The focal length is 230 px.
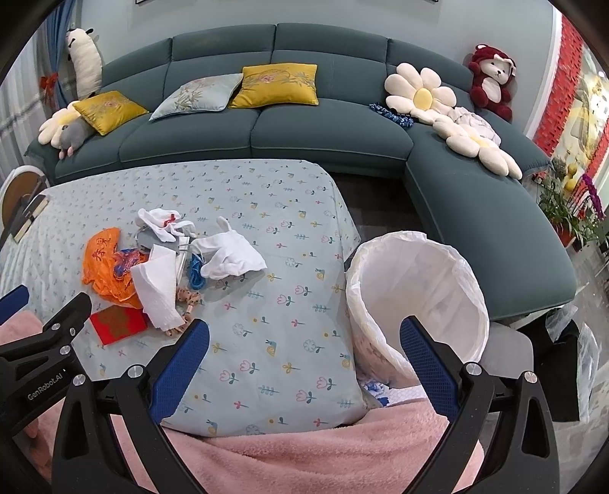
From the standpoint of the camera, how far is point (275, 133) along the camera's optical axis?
854 millimetres

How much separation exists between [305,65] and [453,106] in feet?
3.182

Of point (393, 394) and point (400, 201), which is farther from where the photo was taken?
point (400, 201)

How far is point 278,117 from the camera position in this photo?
87.8cm

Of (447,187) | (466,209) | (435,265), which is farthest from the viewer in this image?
(447,187)

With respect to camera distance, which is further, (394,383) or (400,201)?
(400,201)

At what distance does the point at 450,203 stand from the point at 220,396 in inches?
30.31

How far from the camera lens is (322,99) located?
3.474 feet

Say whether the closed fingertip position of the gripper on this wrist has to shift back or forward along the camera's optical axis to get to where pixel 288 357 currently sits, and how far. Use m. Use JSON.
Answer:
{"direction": "forward", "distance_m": 0.150}

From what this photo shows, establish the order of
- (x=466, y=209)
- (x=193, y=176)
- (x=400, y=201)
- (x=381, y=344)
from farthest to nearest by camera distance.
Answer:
(x=400, y=201) > (x=466, y=209) > (x=193, y=176) > (x=381, y=344)

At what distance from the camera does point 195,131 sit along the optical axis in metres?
0.830

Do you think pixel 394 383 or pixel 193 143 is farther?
pixel 193 143

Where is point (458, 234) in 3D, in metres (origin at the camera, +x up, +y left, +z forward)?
(0.061, -0.442, 0.582)

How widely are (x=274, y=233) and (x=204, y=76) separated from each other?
135.2 cm

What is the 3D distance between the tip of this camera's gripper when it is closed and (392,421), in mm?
164

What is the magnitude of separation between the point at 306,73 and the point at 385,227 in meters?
0.923

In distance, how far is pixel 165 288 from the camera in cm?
24.9

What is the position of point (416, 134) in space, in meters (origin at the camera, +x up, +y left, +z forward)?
(0.571, -0.519, 0.922)

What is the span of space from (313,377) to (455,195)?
0.698 meters

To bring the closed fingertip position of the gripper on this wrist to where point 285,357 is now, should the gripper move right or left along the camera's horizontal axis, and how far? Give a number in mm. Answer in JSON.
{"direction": "left", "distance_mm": 27}

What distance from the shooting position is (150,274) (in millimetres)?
227

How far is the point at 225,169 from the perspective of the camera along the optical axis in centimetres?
52.9

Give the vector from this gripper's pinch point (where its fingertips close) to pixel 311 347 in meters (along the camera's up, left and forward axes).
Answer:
(-0.083, -0.005, 0.160)

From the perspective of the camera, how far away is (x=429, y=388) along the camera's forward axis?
75 mm

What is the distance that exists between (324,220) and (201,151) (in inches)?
29.40

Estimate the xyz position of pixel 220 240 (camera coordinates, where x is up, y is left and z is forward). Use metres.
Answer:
(0.023, 0.130, 0.343)

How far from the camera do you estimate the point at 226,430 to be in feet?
0.692
